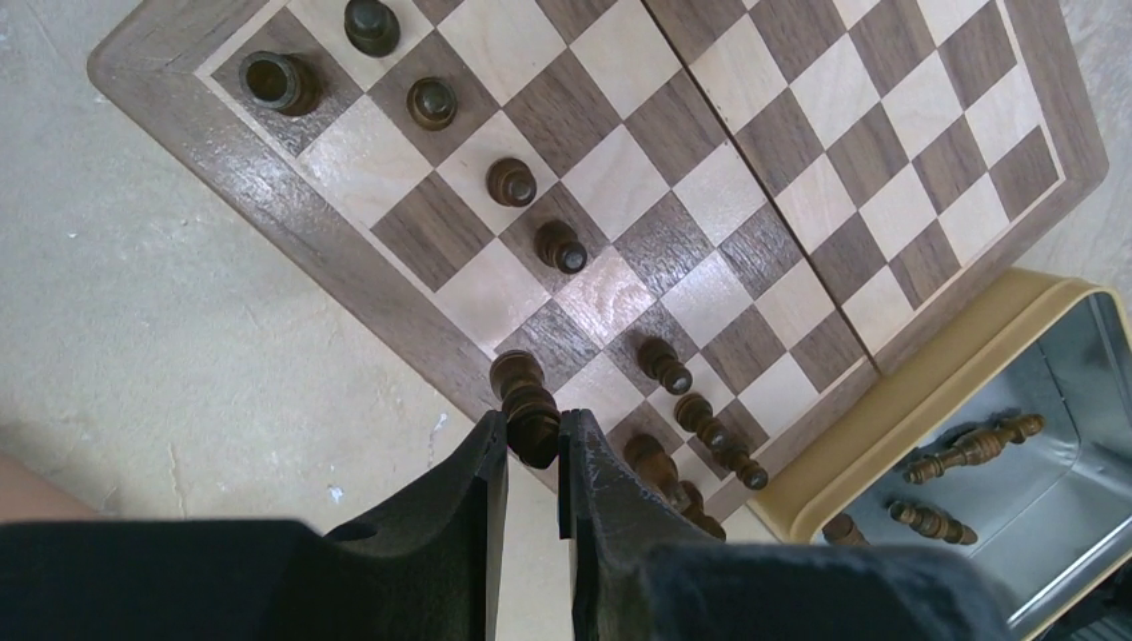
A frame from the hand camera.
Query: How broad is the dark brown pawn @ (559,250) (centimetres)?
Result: Around 1.5 cm, I'd say.
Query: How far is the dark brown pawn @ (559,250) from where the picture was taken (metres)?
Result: It's roughly 0.200 m from the lens.
